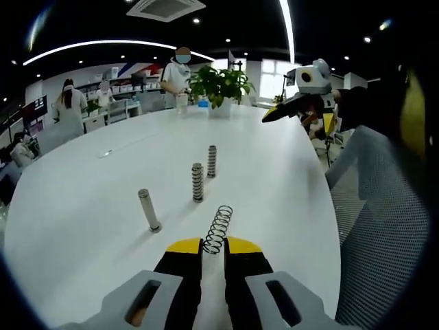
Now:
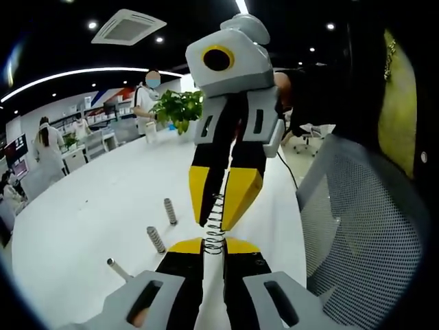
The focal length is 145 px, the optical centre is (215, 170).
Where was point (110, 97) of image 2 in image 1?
[137, 71]
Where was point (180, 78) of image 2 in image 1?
[211, 62]
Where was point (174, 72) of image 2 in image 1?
[206, 55]
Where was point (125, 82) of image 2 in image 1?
[155, 57]
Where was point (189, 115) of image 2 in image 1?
[225, 91]
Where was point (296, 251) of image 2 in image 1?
[330, 221]
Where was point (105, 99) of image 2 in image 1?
[133, 71]
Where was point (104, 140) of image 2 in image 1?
[127, 110]
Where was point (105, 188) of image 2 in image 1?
[132, 142]
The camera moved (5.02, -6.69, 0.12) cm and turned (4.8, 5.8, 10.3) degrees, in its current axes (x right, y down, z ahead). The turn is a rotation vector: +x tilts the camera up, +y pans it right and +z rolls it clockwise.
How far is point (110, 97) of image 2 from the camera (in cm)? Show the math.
Match in image 1: (137, 71)
Lens distortion: too large to triangulate
Depth by eye ≈ 366.1 cm
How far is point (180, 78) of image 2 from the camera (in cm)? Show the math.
Match in image 1: (211, 62)
Lens distortion: too large to triangulate
Depth by eye ≈ 477.9 cm
